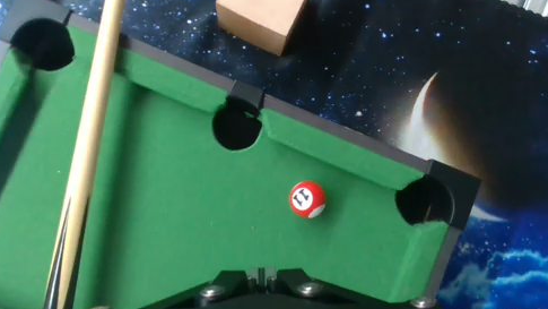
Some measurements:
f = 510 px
**Question:** From where the camera stands, is pixel (427, 70) or pixel (28, 109) closer?
**Answer:** pixel (28, 109)

**Question:** Which sits closer to the camera, pixel (362, 288) or pixel (433, 129), in this frame?
**Answer:** pixel (362, 288)

**Question:** Any idea how far pixel (62, 99) is from pixel (212, 42) in centimetres? Digits only.
**Answer:** 12.9

